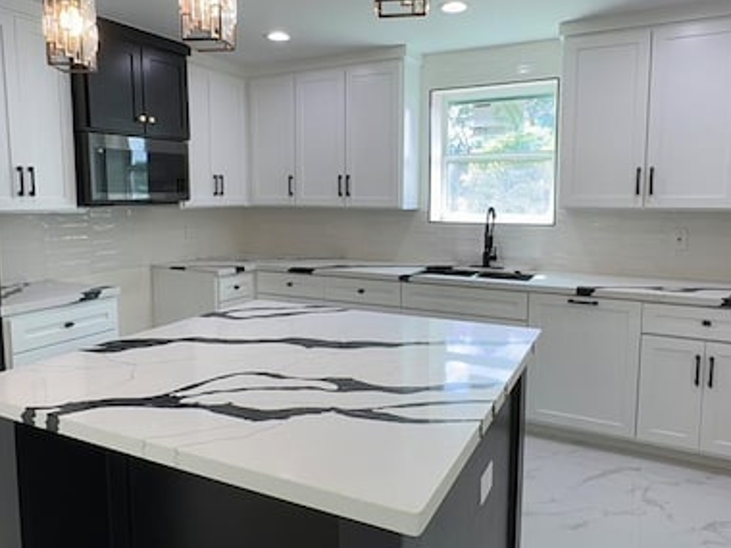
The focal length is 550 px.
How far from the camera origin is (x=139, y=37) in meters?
3.36

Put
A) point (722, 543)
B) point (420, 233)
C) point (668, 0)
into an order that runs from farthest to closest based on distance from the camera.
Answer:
point (420, 233) → point (668, 0) → point (722, 543)

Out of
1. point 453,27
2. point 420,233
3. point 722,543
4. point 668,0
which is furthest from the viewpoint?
point 420,233

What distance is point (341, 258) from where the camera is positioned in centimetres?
453

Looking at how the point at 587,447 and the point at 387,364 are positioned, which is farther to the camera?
the point at 587,447

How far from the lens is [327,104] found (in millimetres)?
4081

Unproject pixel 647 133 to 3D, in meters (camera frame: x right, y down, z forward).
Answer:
(1.59, -0.79, 3.07)

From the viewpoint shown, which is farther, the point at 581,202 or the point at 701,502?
the point at 581,202

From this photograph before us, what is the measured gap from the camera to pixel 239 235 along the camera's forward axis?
4930mm

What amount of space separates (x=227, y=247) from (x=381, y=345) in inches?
128

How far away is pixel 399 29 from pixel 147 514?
115 inches

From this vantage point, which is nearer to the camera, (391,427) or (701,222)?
(391,427)

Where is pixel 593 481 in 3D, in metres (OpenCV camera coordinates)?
(1.15, 1.04, 2.83)

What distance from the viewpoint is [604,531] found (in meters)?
2.43

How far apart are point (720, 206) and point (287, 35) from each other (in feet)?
8.91

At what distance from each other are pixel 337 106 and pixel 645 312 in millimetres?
2489

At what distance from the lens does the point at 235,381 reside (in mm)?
1483

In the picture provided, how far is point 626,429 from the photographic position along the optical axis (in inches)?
120

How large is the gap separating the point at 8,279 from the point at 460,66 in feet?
10.5

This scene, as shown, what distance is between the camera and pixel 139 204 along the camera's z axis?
11.6 ft

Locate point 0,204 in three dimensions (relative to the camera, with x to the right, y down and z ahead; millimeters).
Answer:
(-1821, -350, 2748)

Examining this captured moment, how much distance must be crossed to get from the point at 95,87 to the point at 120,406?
2480mm

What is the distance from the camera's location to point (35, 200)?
2.93m
